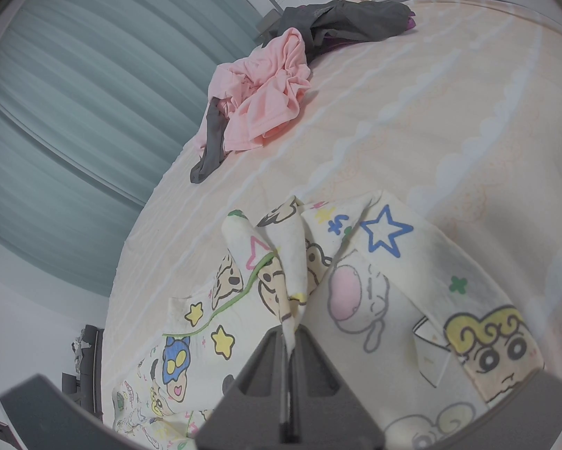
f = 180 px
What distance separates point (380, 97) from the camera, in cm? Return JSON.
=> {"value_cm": 13.9}
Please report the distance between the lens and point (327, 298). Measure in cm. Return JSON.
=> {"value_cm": 9.4}
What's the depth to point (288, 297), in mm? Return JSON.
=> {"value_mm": 80}
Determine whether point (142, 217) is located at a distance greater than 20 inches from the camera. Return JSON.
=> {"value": true}
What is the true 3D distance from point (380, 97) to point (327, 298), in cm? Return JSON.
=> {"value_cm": 18.4}
